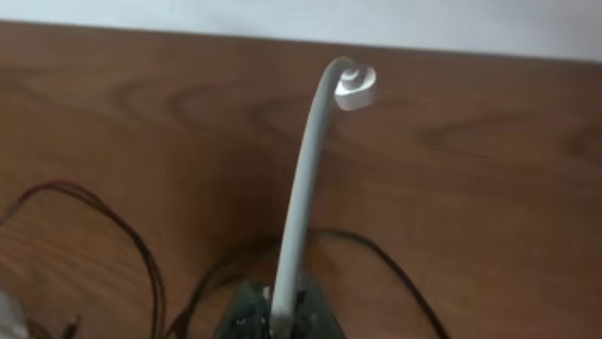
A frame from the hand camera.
> What is the Euclidean distance between the surface at (x=520, y=215) and the surface at (x=304, y=310)? Write numbers in words.
Forty-nine centimetres.
> Give me the range from the camera to the surface at (x=331, y=198). Write numbers in words.
Fifty-eight centimetres.
> Work out how far the surface at (x=520, y=215) is from the camera's viewpoint. Write numbers in words.
Fifty-three centimetres.
> In terms of depth, which comes first from the camera: the surface at (x=304, y=310) or the surface at (x=389, y=270)?
The surface at (x=304, y=310).
